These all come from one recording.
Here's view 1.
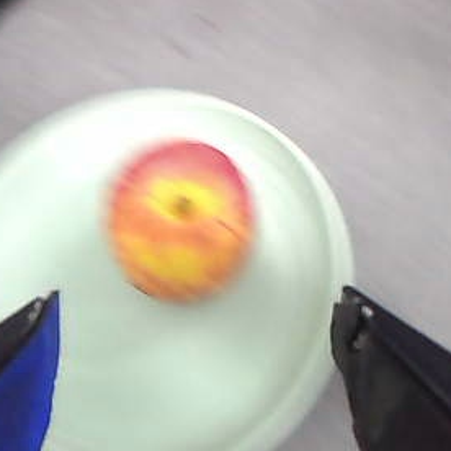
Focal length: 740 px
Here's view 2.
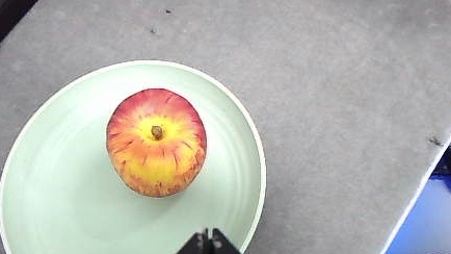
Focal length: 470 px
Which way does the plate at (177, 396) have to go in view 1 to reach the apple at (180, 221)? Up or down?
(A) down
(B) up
B

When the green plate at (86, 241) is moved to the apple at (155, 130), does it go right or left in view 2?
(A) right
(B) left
A

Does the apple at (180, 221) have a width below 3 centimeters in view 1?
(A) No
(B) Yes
A

